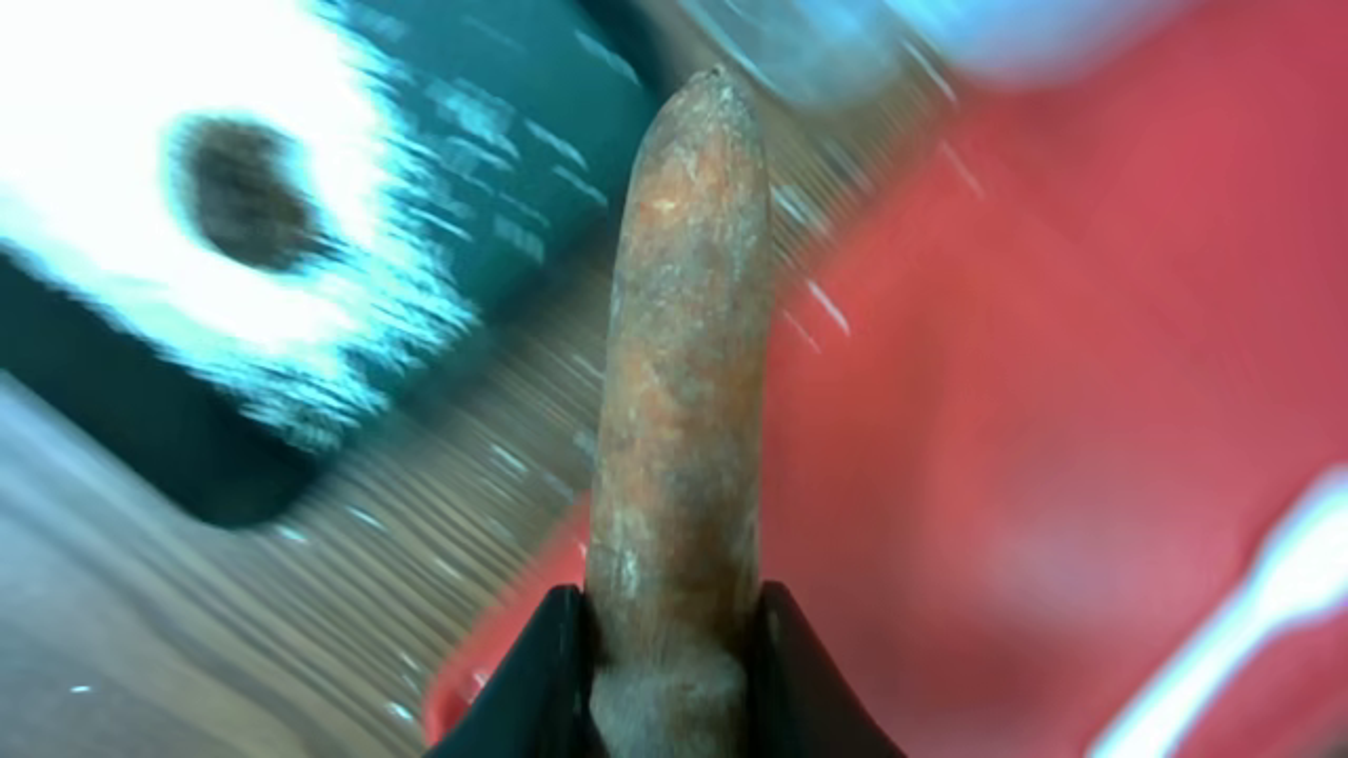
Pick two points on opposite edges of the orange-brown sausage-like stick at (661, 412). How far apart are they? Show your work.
Physical size ≈ 2.1 cm
Edge pixels: (602, 410), (762, 418)
Apparent size = √((762 - 602)² + (418 - 410)²) = 160 px
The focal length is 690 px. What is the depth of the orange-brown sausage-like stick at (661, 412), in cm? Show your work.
Depth = focal length × physical size / apparent size = 690 × 2.1 / 160 = 9.1 cm
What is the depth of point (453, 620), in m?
0.259
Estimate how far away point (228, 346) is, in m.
0.218
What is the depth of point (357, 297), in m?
0.216
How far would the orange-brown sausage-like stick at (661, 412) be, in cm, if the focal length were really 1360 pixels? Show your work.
Depth = focal length × physical size / apparent size = 1360 × 2.1 / 160 = 17.9 cm
